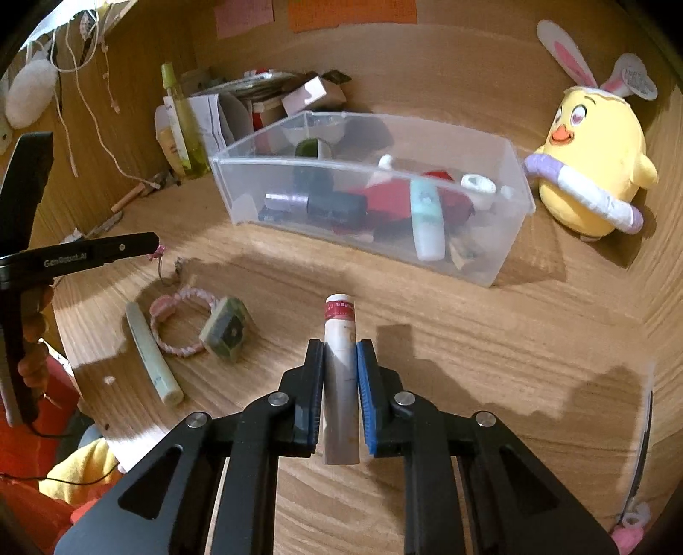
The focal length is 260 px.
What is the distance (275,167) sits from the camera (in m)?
0.182

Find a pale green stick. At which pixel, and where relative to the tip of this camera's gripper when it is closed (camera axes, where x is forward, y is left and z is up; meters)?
[152, 354], offset (0.011, 0.125, -0.011)

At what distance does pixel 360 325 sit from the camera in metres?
0.165

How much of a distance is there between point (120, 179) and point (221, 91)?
0.872 feet

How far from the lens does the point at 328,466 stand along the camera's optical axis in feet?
0.355

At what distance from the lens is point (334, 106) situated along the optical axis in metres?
0.337

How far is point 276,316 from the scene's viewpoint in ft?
0.575

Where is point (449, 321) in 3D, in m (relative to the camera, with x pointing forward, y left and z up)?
(0.159, -0.073, -0.024)

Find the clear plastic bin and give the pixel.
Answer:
[491,265]

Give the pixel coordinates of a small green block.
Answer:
[226,329]

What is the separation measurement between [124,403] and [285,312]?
144mm

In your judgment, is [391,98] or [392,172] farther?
[391,98]

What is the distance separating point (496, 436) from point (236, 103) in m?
0.425

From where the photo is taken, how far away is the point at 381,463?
10.7 centimetres

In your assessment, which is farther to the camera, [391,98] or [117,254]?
[391,98]

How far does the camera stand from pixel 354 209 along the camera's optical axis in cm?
18.3

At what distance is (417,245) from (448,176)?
10.4cm

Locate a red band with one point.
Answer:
(340, 310)

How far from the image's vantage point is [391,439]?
65 mm

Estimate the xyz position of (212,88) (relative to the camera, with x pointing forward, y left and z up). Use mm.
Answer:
(312, 207, 324)
